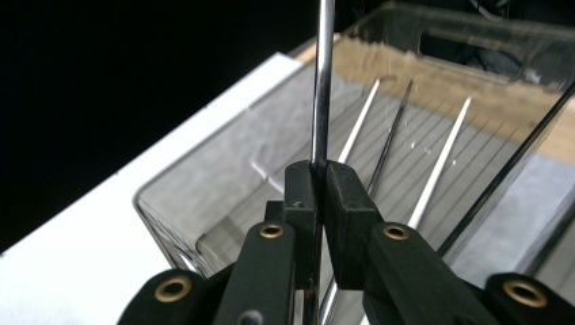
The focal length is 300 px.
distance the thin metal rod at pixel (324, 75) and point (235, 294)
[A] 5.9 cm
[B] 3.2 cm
[A] 5.9 cm
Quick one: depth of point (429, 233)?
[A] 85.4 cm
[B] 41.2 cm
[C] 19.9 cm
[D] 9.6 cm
[C] 19.9 cm
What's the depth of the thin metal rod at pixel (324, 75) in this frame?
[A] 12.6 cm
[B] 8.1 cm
[B] 8.1 cm
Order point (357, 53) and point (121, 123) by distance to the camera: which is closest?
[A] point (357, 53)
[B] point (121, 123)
[A] point (357, 53)
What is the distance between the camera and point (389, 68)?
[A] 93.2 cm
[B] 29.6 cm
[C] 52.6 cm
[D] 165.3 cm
[B] 29.6 cm
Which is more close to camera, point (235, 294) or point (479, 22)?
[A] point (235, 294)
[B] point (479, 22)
[A] point (235, 294)
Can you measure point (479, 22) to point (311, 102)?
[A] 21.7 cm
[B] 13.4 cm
[B] 13.4 cm
